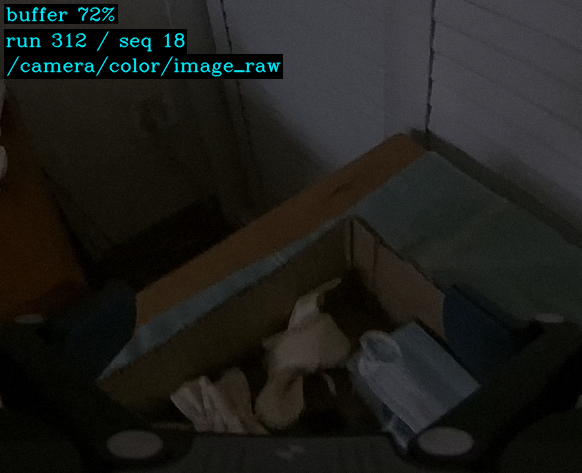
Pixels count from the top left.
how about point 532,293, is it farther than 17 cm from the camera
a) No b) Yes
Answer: b
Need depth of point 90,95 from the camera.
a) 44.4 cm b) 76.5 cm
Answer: b
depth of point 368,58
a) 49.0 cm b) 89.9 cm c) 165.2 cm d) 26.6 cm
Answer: a
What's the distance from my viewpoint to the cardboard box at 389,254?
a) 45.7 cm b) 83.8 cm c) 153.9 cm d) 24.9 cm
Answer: d
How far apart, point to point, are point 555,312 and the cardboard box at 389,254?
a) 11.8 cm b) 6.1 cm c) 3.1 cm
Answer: a
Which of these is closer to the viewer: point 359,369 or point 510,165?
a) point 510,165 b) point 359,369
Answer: b
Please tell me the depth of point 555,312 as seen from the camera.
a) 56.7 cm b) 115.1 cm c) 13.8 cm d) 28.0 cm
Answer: d
